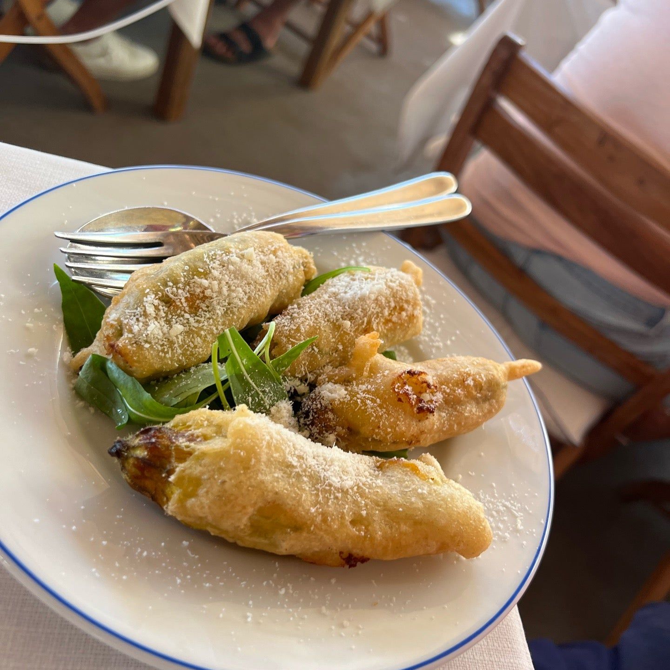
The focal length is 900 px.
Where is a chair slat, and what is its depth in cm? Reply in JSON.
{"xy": [549, 305], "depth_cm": 130.1}
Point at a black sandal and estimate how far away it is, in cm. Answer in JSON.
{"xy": [237, 50], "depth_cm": 230.8}
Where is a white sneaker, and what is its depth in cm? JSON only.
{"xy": [117, 58], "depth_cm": 200.6}
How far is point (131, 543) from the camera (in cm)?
82.2
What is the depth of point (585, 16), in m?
1.819
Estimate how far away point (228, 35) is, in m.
2.311
